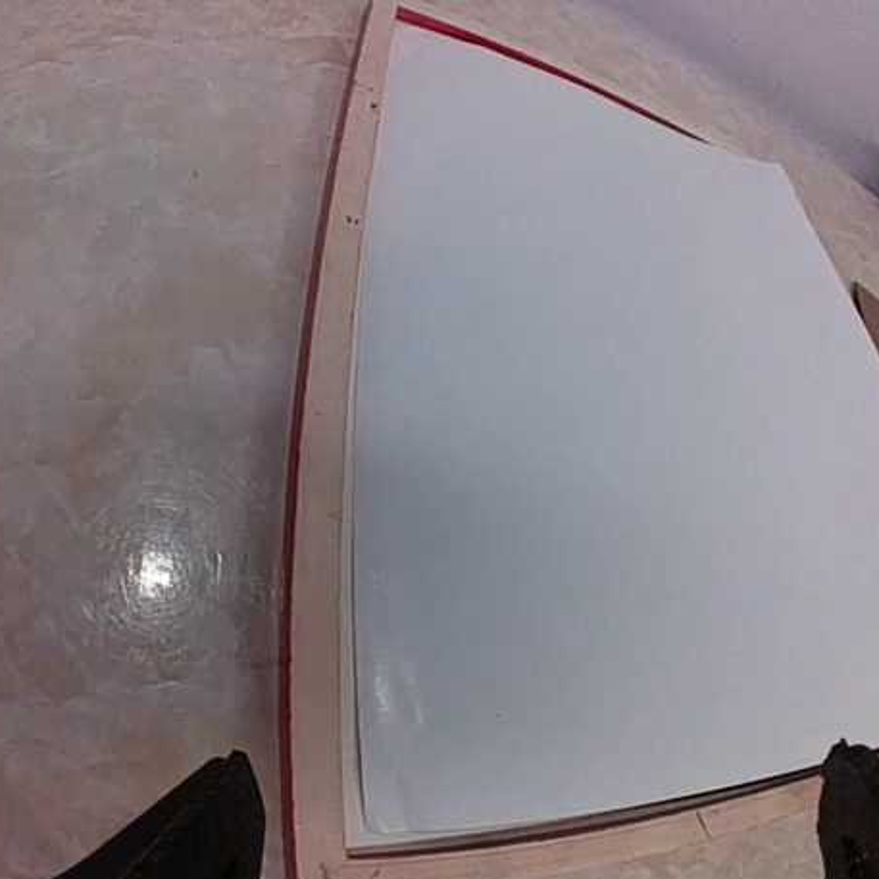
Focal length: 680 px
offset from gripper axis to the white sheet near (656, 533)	5.2 centimeters right / 5.9 centimeters down.
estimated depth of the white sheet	27.3 centimeters.
